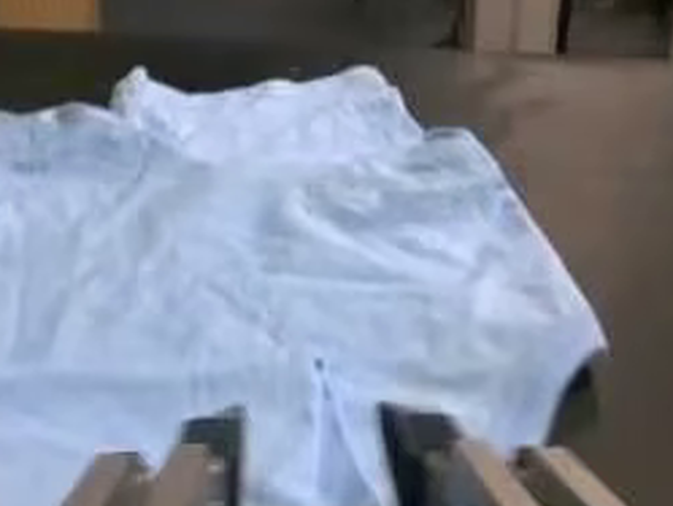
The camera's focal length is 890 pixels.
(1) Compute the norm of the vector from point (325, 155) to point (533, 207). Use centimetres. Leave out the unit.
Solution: 10
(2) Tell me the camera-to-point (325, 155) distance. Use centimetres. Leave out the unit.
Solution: 44
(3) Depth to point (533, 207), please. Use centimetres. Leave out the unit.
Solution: 41
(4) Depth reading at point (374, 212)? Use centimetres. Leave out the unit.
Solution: 40
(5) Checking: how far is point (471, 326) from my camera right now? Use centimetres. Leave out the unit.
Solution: 33
